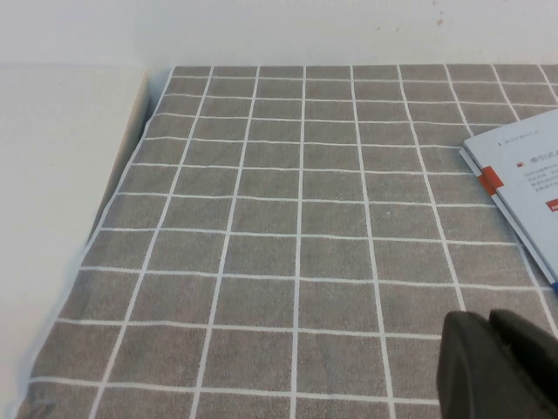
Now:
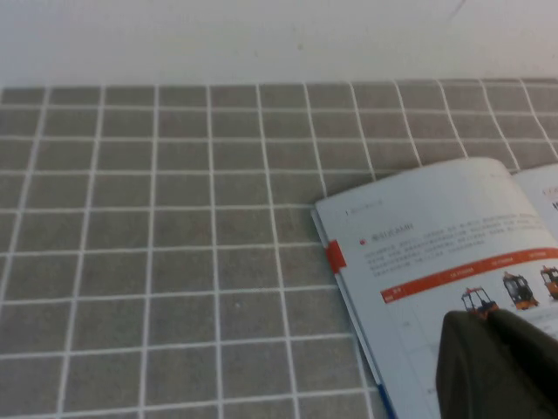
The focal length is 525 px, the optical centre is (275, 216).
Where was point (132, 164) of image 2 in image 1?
[284, 114]
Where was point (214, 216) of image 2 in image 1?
[360, 150]
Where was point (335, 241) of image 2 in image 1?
[489, 167]
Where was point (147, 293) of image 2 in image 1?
[299, 198]
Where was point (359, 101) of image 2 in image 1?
[501, 76]
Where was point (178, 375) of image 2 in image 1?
[332, 258]
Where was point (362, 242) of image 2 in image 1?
[519, 164]
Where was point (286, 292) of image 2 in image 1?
[438, 207]
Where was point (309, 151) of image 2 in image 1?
[453, 110]
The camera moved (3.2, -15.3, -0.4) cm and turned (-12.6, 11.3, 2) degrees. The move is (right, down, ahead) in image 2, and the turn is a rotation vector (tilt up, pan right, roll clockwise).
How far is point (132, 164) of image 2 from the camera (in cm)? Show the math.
Same point in image 1: (284, 114)
Lens distortion: small
Corrected for the turn = (284, 114) rotated by (12.6, -11.3, -2) degrees = (170, -15)
Shift in y = -15 − 164 = -179 px
Pixels from centre = -15 − 216 = -231 px
Depth = (focal length × move down − pixels from centre × move ahead) / shift = (525 × (-15.3) − (-231) × (-0.4)) / (-179) = (-8032.5 − 92.4) / (-179) = -8124.9 / (-179) = 45.4 cm
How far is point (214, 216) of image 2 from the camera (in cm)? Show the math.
Same point in image 1: (360, 150)
Lens distortion: small
Corrected for the turn = (360, 150) rotated by (12.6, -11.3, -2) degrees = (253, 27)
Shift in y = 27 − 216 = -189 px
Pixels from centre = 27 − 216 = -189 px
Depth = (focal length × move down − pixels from centre × move ahead) / shift = (525 × (-15.3) − (-189) × (-0.4)) / (-189) = (-8032.5 − 75.6) / (-189) = -8108.1 / (-189) = 42.9 cm
